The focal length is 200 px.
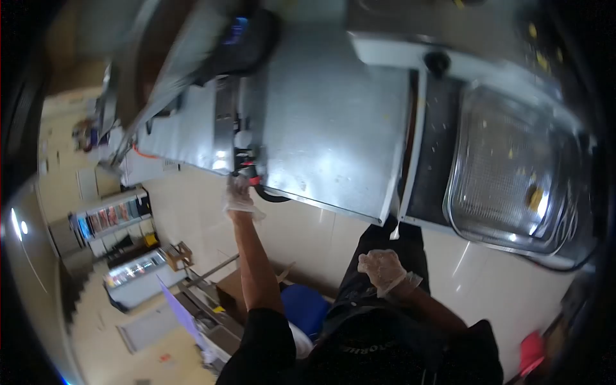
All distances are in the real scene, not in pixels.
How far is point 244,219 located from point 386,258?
0.33m

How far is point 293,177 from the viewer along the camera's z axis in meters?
0.46

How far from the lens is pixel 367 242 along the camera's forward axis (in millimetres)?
799

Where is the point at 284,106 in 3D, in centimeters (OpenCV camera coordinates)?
(-4.3, -19.4, 42.5)

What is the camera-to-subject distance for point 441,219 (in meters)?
0.32

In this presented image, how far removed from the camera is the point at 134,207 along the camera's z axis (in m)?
2.50

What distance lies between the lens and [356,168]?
376 mm

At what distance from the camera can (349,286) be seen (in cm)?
55.5

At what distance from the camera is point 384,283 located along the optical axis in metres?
0.34

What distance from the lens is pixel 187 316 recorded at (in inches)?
37.48

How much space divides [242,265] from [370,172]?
0.34 meters

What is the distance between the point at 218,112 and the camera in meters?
0.44

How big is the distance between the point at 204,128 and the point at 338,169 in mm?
438

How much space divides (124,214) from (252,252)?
349.5 centimetres

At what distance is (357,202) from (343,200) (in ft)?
0.10

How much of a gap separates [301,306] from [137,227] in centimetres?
324.0

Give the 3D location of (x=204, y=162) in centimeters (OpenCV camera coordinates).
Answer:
(-32.6, -9.4, 58.9)

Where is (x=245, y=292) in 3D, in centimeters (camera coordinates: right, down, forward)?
(-12.4, 21.8, 37.2)
